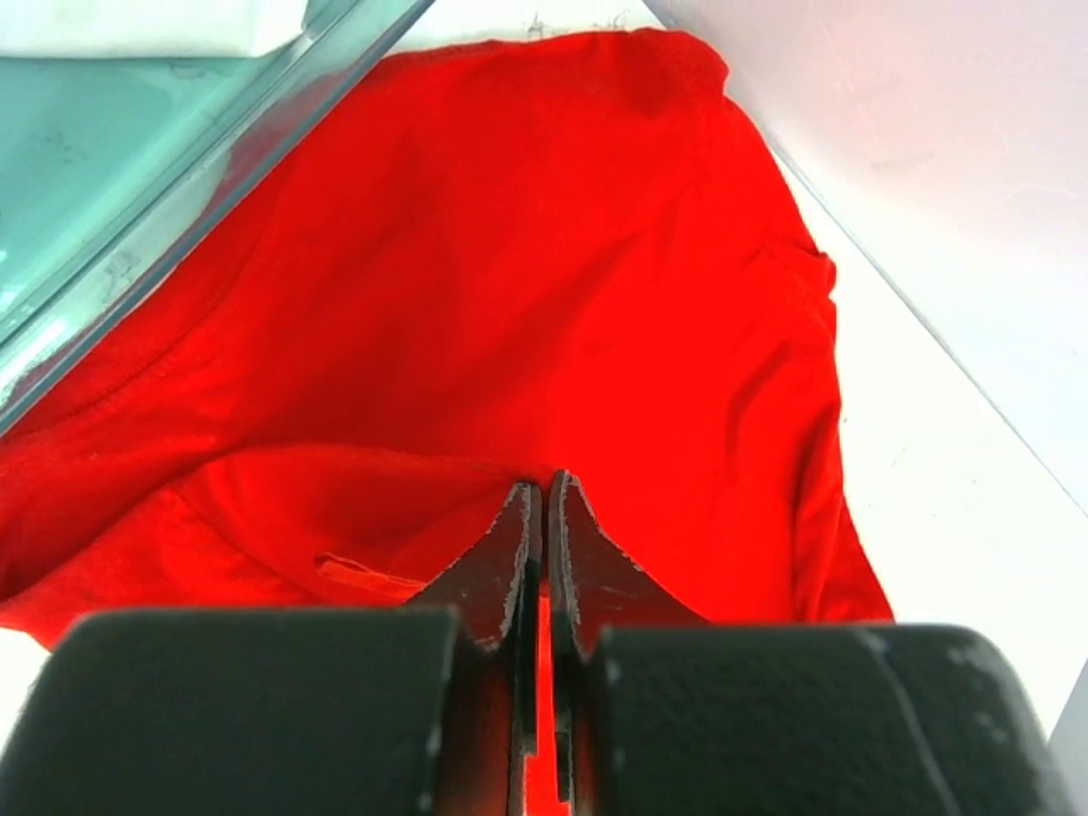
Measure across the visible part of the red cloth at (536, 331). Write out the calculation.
Physical span ~ 36.2 cm
Opposite edges: (97, 346), (834, 322)
Apparent span = sqrt((834 - 97)**2 + (346 - 322)**2) = 737 px
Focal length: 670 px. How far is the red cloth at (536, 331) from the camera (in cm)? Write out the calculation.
Depth = focal length * physical span / apparent span = 670 * 36.2 / 737 = 32.9 cm
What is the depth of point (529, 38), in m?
0.297
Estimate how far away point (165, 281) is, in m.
0.246
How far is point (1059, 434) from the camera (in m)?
0.512
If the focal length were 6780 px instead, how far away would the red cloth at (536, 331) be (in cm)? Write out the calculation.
Depth = focal length * physical span / apparent span = 6780 * 36.2 / 737 = 333.0 cm
